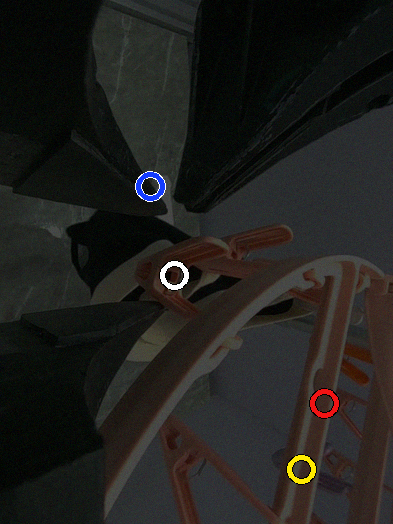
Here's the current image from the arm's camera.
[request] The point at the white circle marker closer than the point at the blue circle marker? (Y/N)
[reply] N.
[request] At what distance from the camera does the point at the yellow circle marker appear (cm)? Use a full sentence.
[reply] From the lens, the point at the yellow circle marker is about 13.0 cm away.
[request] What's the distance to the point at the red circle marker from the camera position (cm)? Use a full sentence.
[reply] The distance from the camera to the point at the red circle marker is 13.6 cm.
